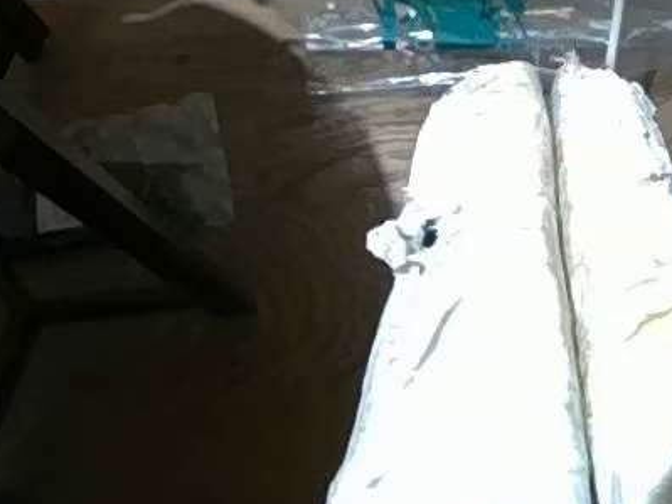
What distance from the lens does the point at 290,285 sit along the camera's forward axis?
787 mm

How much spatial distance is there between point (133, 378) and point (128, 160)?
0.16m

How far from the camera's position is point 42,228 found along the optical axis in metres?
0.81

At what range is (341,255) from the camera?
2.585ft

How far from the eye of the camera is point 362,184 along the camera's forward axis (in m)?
0.80

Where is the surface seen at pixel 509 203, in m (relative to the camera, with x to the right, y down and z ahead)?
(0.015, -0.004, 0.090)

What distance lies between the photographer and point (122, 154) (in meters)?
0.83

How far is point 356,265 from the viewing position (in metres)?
0.79

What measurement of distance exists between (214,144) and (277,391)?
0.635 feet

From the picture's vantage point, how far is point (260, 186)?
81.3 cm

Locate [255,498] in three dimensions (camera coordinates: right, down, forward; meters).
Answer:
(-0.052, 0.164, 0.750)

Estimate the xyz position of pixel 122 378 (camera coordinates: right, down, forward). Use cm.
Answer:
(-14.8, 8.7, 78.5)

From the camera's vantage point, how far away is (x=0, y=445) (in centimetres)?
78.7

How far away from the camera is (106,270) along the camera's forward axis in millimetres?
790
